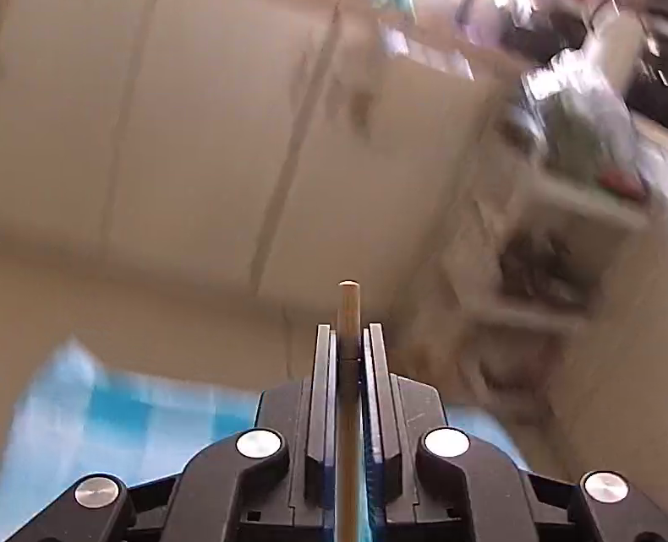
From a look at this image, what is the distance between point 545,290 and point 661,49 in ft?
2.739

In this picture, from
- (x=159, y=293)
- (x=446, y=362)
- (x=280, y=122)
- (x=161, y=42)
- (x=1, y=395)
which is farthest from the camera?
(x=159, y=293)

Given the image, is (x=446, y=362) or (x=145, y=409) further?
(x=446, y=362)

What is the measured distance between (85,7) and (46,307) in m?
0.656

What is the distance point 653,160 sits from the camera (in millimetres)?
992

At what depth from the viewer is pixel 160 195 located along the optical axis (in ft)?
3.625

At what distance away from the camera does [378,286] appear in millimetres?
1293

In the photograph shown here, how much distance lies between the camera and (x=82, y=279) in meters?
1.159

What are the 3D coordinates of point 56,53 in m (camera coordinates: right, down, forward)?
(-0.581, -0.434, 0.898)

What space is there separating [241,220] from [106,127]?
36.8 centimetres

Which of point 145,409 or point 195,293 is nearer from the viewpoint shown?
point 145,409

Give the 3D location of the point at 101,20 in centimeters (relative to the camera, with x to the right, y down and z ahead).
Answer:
(-47.0, -48.8, 87.8)

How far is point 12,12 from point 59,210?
1.553 feet

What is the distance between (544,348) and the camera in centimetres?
121.4

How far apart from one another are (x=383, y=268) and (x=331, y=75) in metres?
0.489

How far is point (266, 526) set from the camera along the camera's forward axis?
70 millimetres

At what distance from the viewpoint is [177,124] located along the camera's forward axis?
101.9 cm

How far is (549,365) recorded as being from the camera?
121.3 cm

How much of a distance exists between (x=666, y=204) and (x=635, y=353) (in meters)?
0.325

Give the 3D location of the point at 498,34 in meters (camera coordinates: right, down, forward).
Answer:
(0.523, -0.737, 1.459)

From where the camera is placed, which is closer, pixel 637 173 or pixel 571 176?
pixel 571 176

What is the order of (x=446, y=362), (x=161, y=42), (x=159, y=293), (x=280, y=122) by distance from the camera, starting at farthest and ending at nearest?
(x=159, y=293) → (x=446, y=362) → (x=280, y=122) → (x=161, y=42)

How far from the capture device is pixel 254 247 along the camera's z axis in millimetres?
1201
